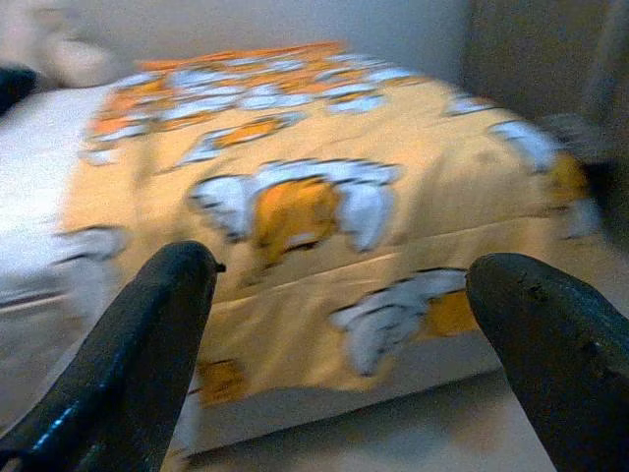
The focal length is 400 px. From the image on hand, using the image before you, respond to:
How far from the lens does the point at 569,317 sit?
0.225 ft

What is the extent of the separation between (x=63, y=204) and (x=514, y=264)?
69.0 cm

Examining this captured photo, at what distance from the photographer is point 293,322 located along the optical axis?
652mm

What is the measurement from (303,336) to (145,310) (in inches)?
24.20

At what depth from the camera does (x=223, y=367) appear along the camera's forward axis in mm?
670

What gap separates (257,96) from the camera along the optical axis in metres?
1.011

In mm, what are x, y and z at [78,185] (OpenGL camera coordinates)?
(-382, 78, -651)

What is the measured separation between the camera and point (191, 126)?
0.854m

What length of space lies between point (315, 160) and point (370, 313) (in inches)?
10.31

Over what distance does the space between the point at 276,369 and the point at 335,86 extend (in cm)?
69.9

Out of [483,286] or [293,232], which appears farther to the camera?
[293,232]

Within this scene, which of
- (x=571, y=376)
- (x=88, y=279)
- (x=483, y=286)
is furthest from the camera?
(x=88, y=279)

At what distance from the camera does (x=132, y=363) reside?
0.061m

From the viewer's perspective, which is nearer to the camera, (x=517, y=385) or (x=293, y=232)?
(x=517, y=385)

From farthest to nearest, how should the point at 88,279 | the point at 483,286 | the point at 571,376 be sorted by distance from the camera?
the point at 88,279 → the point at 483,286 → the point at 571,376

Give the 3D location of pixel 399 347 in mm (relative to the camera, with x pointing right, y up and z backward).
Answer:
(158, -206, -714)

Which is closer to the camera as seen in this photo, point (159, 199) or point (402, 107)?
point (159, 199)

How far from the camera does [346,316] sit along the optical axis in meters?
0.649

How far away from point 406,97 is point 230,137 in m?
0.395

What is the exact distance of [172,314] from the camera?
0.075m

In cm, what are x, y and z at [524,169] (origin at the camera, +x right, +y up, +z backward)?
(35.9, 10.7, -66.7)

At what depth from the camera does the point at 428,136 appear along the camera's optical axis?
0.696 meters

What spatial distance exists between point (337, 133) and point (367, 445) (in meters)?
0.644
